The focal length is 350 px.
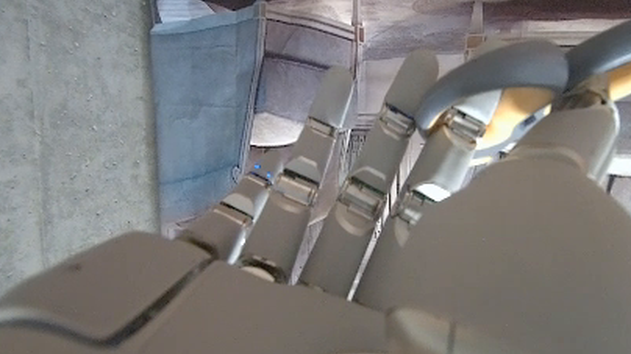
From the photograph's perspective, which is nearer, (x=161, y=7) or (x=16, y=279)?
(x=16, y=279)

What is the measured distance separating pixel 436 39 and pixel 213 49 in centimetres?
40.3

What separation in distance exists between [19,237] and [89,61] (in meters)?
0.283

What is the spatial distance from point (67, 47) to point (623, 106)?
837 millimetres

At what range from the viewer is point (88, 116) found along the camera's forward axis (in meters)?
0.659

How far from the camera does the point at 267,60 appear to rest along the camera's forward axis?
635 mm

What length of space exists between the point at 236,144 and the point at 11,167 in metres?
0.312

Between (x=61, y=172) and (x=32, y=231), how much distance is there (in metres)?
0.094

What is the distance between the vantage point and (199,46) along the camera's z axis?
2.287 ft

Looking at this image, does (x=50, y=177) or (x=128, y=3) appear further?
(x=128, y=3)

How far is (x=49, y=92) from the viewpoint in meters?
0.597

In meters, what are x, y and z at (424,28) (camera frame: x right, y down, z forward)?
(0.178, -0.219, 0.558)

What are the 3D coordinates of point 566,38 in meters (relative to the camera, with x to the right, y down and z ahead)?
(0.358, -0.183, 0.467)

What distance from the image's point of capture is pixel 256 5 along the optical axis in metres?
0.651

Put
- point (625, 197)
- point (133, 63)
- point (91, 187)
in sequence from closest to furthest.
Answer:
point (625, 197) < point (91, 187) < point (133, 63)

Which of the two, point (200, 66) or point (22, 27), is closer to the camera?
point (22, 27)

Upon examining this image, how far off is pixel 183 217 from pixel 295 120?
0.998 ft

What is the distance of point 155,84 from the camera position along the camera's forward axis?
0.735 metres

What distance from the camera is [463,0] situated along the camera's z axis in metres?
0.533

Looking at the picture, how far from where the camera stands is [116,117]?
2.332 ft

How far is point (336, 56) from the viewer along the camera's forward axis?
0.604m

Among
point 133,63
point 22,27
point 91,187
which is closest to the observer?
point 22,27

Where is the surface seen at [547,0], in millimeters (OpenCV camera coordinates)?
(338, -236, 483)
